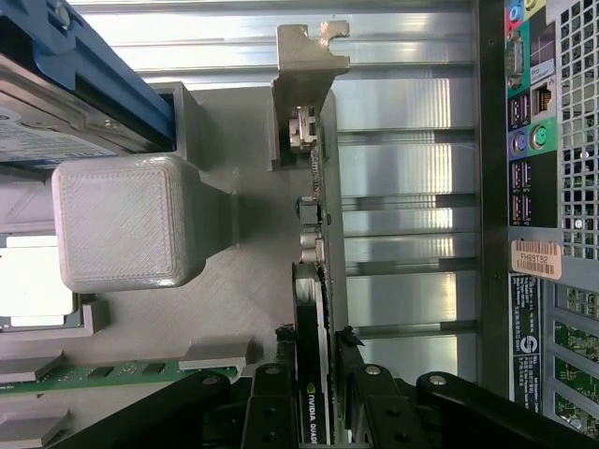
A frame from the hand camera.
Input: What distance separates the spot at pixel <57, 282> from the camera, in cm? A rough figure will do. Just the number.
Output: 19
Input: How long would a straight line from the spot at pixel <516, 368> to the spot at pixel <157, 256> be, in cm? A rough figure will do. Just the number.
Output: 22
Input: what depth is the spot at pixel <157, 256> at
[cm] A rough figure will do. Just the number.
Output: 7
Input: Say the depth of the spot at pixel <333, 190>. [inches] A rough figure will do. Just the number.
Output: 9
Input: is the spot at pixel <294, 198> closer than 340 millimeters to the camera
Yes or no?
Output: Yes
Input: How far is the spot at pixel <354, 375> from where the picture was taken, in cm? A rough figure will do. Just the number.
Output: 11
